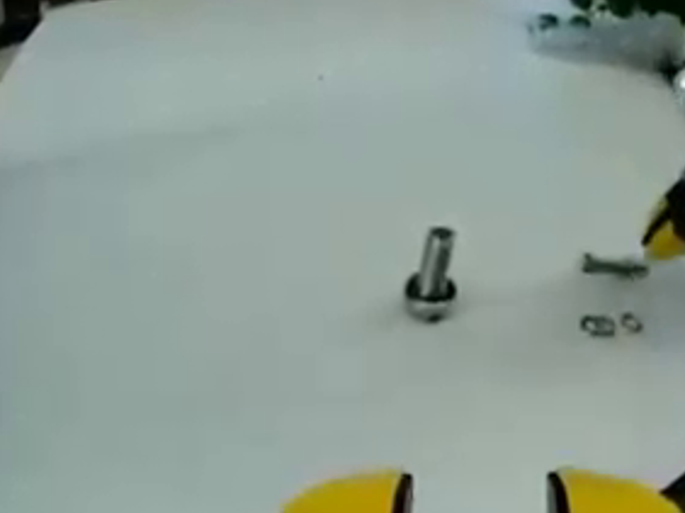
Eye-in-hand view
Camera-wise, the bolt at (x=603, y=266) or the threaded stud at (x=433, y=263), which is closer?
The threaded stud

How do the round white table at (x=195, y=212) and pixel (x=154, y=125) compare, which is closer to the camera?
The round white table at (x=195, y=212)

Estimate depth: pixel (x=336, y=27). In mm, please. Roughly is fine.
Roughly 810 mm

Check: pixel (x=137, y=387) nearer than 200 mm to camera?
No

